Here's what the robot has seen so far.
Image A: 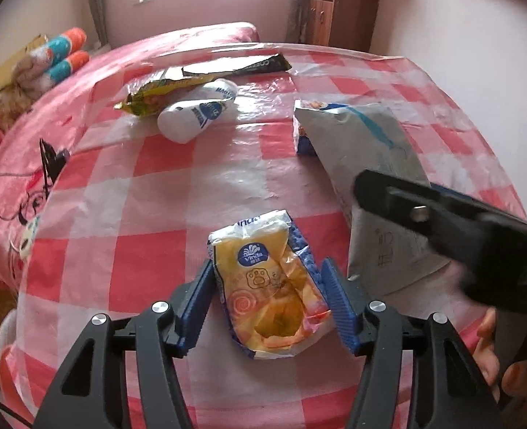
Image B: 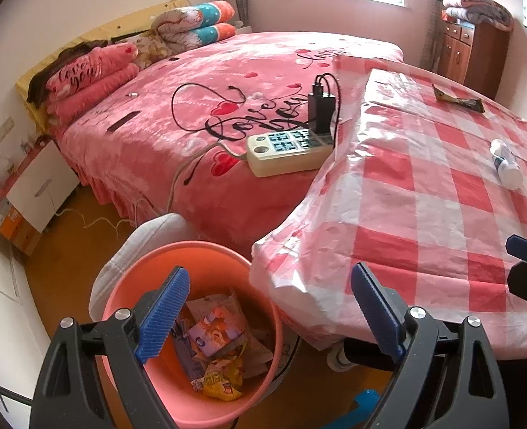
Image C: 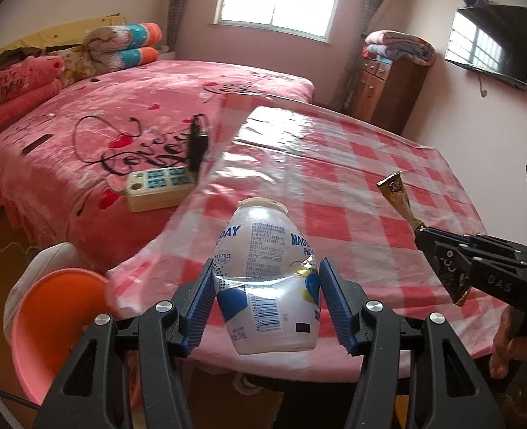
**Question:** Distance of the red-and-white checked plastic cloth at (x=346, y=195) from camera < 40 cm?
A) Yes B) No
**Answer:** A) Yes

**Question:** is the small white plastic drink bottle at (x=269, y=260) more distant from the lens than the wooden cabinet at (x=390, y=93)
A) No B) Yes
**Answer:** A) No

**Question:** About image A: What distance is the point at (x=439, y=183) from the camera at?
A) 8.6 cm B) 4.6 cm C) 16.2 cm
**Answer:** C) 16.2 cm

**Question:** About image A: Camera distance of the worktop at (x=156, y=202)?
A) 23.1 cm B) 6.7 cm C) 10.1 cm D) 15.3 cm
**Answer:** D) 15.3 cm

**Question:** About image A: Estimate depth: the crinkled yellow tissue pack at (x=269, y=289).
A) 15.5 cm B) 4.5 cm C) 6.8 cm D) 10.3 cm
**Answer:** D) 10.3 cm

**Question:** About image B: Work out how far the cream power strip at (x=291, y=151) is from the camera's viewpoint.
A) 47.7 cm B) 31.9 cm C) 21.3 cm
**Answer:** B) 31.9 cm

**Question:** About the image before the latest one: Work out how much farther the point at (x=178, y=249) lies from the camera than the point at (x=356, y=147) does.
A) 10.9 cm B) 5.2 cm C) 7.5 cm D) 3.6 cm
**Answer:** D) 3.6 cm

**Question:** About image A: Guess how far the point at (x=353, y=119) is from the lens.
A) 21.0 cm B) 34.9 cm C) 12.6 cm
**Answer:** C) 12.6 cm

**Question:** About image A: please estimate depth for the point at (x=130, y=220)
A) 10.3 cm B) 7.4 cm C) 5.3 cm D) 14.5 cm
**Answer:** D) 14.5 cm

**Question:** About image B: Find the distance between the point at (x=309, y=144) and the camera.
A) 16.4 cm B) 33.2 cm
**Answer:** B) 33.2 cm

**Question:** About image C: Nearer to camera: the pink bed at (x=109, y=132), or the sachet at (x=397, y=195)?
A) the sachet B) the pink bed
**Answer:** A) the sachet

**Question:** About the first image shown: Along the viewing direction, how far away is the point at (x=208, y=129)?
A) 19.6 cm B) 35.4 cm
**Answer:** A) 19.6 cm

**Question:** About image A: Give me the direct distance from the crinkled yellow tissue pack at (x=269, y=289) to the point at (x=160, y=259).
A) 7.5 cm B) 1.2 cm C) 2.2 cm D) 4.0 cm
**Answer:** A) 7.5 cm

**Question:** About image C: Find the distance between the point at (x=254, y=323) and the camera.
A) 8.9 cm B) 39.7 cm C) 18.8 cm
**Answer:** A) 8.9 cm

